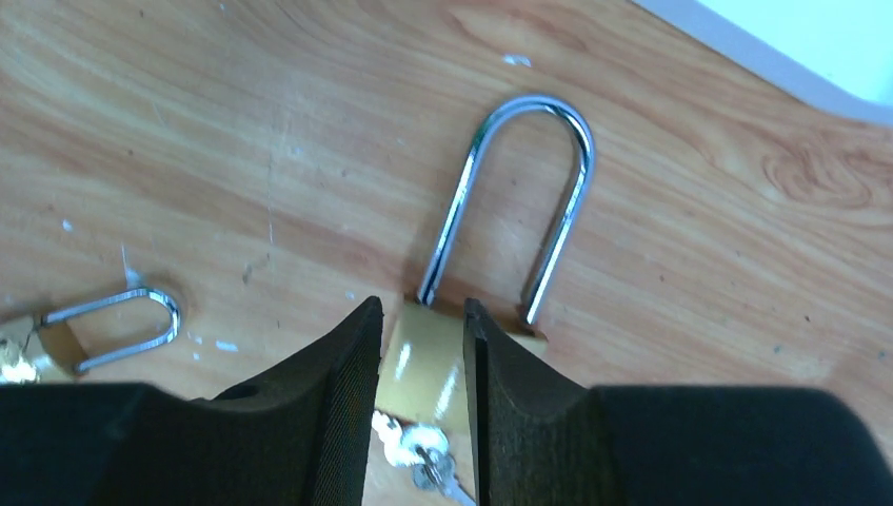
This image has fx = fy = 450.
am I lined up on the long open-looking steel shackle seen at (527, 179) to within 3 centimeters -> no
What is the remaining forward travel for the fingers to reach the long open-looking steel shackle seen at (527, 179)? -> Roughly 43 millimeters.
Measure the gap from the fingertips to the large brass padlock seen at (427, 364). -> Estimated at 43 millimeters.
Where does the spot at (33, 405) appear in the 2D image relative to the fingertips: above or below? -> The spot at (33, 405) appears below the fingertips in the 2D image.
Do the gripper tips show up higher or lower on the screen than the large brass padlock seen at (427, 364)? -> In the frame, the gripper tips appear higher than the large brass padlock seen at (427, 364).
